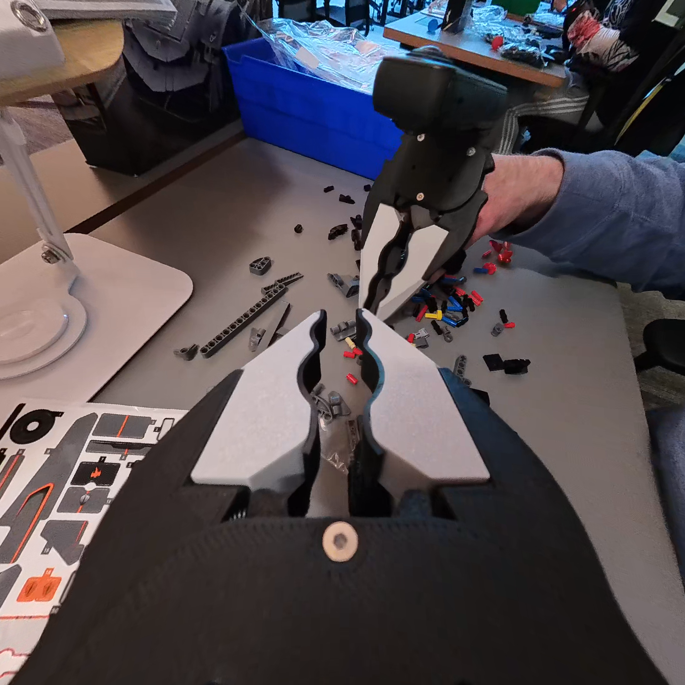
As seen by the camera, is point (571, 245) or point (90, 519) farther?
point (571, 245)

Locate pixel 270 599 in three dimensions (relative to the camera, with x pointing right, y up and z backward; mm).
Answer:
(-11, -38, -43)

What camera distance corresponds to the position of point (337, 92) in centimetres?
36.6

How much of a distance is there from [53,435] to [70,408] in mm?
19

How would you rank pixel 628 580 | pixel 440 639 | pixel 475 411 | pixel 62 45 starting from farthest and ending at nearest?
pixel 628 580
pixel 62 45
pixel 475 411
pixel 440 639

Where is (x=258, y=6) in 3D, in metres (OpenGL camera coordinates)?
(-0.132, 0.531, -0.454)

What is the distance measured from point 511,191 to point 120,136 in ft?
1.415

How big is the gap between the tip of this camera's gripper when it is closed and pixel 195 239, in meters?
0.258

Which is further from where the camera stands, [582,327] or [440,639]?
[582,327]

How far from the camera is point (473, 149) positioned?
201 mm

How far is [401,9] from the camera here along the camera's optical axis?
4168 millimetres

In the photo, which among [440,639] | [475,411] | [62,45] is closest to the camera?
[440,639]

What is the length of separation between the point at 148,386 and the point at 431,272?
0.789 feet

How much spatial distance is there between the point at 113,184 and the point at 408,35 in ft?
4.835

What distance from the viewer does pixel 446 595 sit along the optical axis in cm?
4.3

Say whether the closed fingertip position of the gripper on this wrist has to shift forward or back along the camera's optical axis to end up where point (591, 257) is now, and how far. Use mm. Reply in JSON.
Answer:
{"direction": "forward", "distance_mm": 164}

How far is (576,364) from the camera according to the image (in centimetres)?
28.9

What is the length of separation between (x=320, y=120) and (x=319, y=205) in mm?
127

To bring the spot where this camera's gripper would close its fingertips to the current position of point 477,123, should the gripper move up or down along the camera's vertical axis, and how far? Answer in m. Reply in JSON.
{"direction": "up", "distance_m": 0.124}

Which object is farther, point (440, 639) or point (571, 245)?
point (571, 245)

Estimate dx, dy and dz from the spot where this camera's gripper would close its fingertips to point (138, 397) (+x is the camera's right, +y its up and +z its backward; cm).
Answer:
(-15.5, -5.7, -6.7)

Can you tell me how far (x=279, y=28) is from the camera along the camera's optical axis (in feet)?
1.378

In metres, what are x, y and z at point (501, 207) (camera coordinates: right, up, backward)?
(0.140, 0.118, -0.252)

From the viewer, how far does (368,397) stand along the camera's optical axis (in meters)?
0.241

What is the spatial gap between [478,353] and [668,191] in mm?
230

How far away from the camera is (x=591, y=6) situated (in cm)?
107.7

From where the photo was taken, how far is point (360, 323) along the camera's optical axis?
0.126 meters
